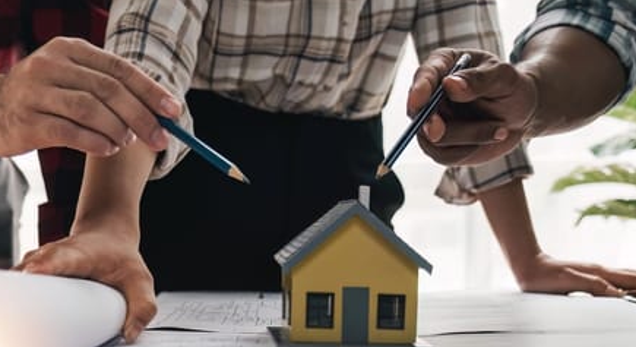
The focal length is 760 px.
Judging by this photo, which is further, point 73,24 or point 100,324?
point 73,24

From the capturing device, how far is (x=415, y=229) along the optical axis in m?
2.71

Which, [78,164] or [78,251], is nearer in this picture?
[78,251]

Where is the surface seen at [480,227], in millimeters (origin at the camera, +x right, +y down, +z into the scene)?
(580, 194, 2741)

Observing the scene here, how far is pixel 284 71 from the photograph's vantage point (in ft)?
3.42

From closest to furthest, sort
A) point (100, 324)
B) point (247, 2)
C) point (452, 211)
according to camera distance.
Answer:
1. point (100, 324)
2. point (247, 2)
3. point (452, 211)

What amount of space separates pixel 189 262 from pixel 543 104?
52 centimetres

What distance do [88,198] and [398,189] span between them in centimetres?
50

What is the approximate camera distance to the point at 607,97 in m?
1.06

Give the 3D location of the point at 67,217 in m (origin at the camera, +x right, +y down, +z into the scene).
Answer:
(-0.36, 0.06, 1.09)

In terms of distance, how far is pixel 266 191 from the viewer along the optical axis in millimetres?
1079

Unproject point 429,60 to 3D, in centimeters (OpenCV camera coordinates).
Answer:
(12, -12, 84)

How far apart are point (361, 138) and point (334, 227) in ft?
1.73

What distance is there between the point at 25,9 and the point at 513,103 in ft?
2.31

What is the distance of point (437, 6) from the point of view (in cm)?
113

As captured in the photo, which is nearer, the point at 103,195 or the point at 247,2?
the point at 103,195

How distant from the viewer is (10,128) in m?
0.66

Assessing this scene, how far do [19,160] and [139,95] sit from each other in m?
1.96

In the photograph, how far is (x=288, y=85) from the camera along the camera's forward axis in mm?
1055

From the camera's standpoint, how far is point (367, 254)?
64cm

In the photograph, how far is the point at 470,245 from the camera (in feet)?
9.01

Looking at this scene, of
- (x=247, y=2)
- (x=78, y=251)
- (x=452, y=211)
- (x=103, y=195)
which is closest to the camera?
(x=78, y=251)

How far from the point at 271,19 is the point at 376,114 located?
9.8 inches
